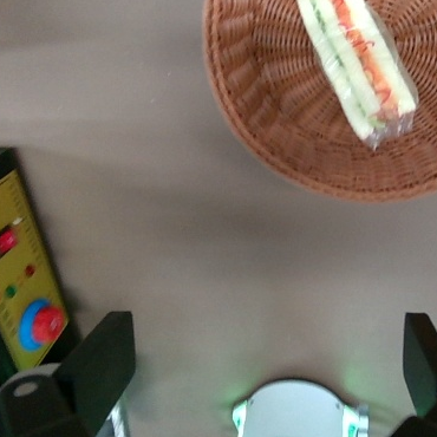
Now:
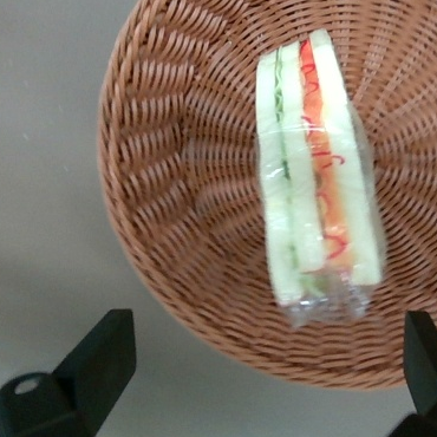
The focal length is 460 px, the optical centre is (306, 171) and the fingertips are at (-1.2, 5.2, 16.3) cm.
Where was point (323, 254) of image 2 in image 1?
[378, 102]
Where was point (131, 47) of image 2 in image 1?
[214, 15]
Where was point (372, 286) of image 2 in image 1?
[413, 112]
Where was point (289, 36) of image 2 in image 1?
out of view
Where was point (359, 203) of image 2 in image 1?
[391, 66]
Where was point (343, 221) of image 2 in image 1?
[384, 79]
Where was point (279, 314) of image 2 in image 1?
[359, 162]
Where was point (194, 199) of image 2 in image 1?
[279, 105]
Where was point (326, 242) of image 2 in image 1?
[378, 95]
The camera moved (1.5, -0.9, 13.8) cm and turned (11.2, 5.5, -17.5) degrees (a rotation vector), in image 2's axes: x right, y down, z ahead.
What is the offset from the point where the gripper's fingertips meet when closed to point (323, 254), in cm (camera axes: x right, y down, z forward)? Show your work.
Same point in image 1: (378, 102)
Lens distortion: small
Without the rotation = (378, 102) rotated by (-11.2, -5.5, 17.5) degrees = (337, 209)
Disparity in y = 209 - 254 = -45 px
Pixels from centre = 209 - 171 = 38 px
Depth = (focal length · move down - pixels from centre · move ahead) / disparity = (460 · (-0.9) - 38 · 13.8) / (-45) = (-414 - 524.4) / (-45) = -938.4 / (-45) = 20.9 cm
Right of the camera = (x - centre x) · depth / focal length = (323 - 306) · 20.9 / 460 = 0.8 cm
Down from the camera = (y - centre y) · depth / focal length = (254 - 171) · 20.9 / 460 = 3.8 cm
From the fingertips = (right, down, depth) - fingertips = (0.8, 3.8, 20.9) - (-1.2, 5.2, 16.3) = (2.0, -1.4, 4.6) cm
Would closing now pinch that exact spot? no
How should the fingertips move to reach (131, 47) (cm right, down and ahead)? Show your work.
Same point in image 1: (214, 15)
Lens distortion: small
Without the rotation = (214, 15) rotated by (-11.2, -5.5, 17.5) degrees = (210, 81)
Disparity in x = 210 - 131 = 79 px
Pixels from centre = 210 - 306 = -96 px
Depth = (focal length · move right - pixels from centre · move ahead) / disparity = (460 · 1.5 - (-96) · 13.8) / 79 = (690 - (-1324.8)) / 79 = 2014.8 / 79 = 25.5 cm
Right of the camera = (x - centre x) · depth / focal length = (131 - 306) · 25.5 / 460 = -9.7 cm
Down from the camera = (y - centre y) · depth / focal length = (47 - 171) · 25.5 / 460 = -6.9 cm
From the fingertips = (right, down, depth) - fingertips = (-9.7, -6.9, 25.5) - (-1.2, 5.2, 16.3) = (-8.5, -12.1, 9.2) cm
Would closing now pinch that exact spot? no
